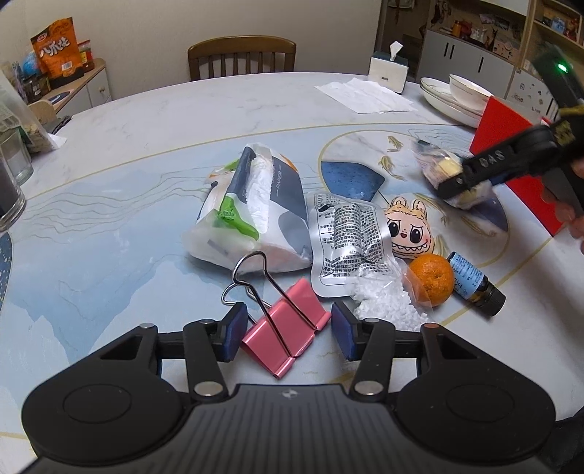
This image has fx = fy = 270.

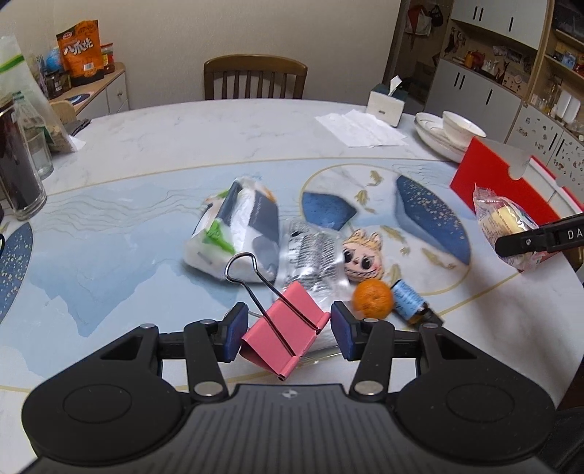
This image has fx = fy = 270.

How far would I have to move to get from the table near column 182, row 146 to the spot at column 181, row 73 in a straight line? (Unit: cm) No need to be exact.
roughly 88 centimetres
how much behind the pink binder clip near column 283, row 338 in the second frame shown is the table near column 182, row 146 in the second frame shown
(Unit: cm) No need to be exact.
roughly 28 centimetres
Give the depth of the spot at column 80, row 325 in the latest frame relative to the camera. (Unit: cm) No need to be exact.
roughly 19 centimetres
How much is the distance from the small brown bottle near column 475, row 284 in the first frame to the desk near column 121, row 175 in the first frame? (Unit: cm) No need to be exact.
roughly 37 centimetres
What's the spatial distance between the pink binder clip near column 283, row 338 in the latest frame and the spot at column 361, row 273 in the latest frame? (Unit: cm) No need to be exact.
roughly 13 centimetres
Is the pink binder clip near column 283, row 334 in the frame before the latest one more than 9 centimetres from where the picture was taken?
yep
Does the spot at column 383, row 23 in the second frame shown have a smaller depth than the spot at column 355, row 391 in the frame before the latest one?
nope
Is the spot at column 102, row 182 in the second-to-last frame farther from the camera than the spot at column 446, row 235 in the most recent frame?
nope
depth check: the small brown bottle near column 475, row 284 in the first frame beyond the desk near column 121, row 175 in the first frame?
nope
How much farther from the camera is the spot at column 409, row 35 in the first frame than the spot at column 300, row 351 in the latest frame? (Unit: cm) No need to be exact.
187 centimetres
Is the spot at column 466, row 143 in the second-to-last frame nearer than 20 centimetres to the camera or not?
nope
